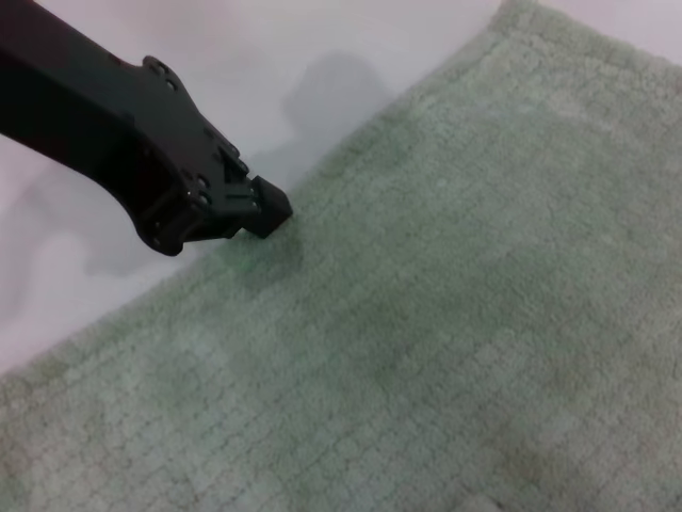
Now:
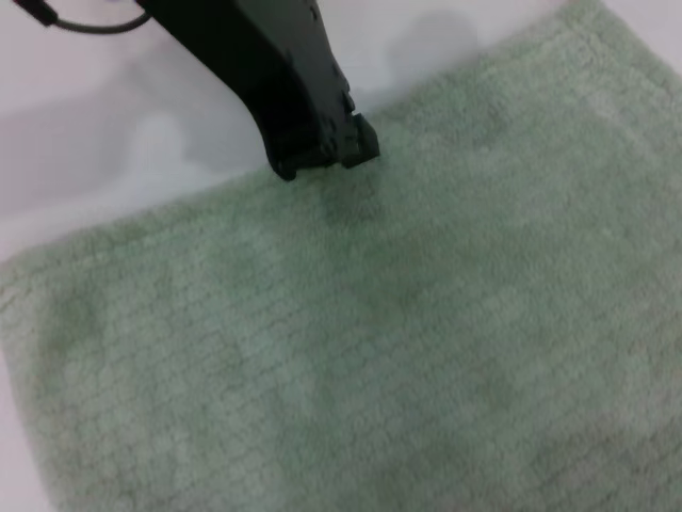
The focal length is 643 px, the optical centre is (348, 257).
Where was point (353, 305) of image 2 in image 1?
[321, 395]
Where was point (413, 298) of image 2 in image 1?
[392, 369]
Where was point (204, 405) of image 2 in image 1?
out of view
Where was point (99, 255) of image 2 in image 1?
[15, 404]
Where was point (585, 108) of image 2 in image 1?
[545, 112]
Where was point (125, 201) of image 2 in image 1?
[44, 336]
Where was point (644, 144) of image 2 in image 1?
[623, 133]
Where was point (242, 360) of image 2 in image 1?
[196, 495]
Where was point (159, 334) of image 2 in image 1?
[93, 485]
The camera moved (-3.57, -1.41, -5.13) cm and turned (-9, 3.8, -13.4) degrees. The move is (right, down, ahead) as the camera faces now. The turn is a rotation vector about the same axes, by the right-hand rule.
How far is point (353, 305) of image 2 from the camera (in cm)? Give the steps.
In image 1: (321, 395)
Lens distortion: small
With the camera's turn undone = (321, 395) rotated by (9, -3.8, 13.4) degrees = (260, 279)
Parallax in x = 260 − 353 = -93 px
Pixels from centre = 260 − 348 = -88 px
Depth = (focal length × move right − pixels from centre × move ahead) ÷ parallax = (643 × (-3.57) − (-88) × (-5.13)) ÷ (-93) = (-2295.51 − 451.44) ÷ (-93) = -2746.95 ÷ (-93) = 29.5 cm
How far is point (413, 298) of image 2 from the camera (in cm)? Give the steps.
In image 1: (392, 369)
Lens distortion: small
With the camera's turn undone = (392, 369) rotated by (9, -3.8, 13.4) degrees = (334, 270)
Parallax in x = 334 − 413 = -79 px
Pixels from centre = 334 − 348 = -14 px
Depth = (focal length × move right − pixels from centre × move ahead) ÷ parallax = (643 × (-3.57) − (-14) × (-5.13)) ÷ (-79) = (-2295.51 − 71.82) ÷ (-79) = -2367.33 ÷ (-79) = 30.0 cm
